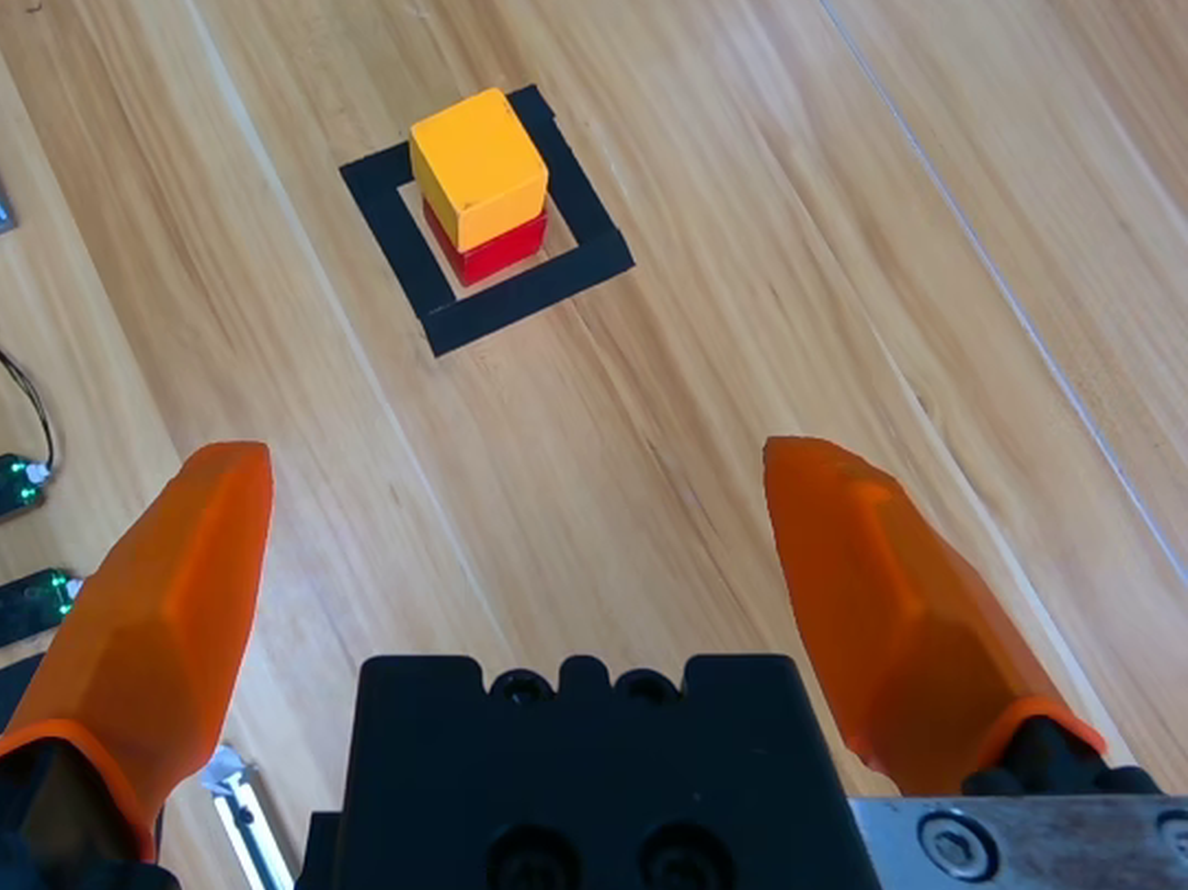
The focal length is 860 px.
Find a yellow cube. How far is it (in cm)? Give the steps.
Pixel: (478, 167)
Edge pixels: (448, 108), (509, 230)
Size in the image = √((509 − 448)² + (230 − 108)²) = 136 px
Real size ≈ 5.1 cm
Depth = focal length × real size ÷ size in the image = 860 × 5.1 ÷ 136 = 32.2 cm
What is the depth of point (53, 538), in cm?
36.1
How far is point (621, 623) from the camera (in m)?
0.37
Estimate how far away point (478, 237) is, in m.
0.34
